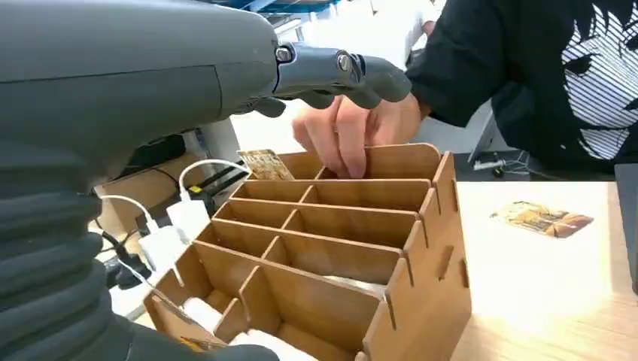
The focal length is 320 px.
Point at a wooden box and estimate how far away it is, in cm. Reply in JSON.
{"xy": [369, 229], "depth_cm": 22.0}
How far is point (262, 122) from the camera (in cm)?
49.9
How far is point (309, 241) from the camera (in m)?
0.225
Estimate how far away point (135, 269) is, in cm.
40.3
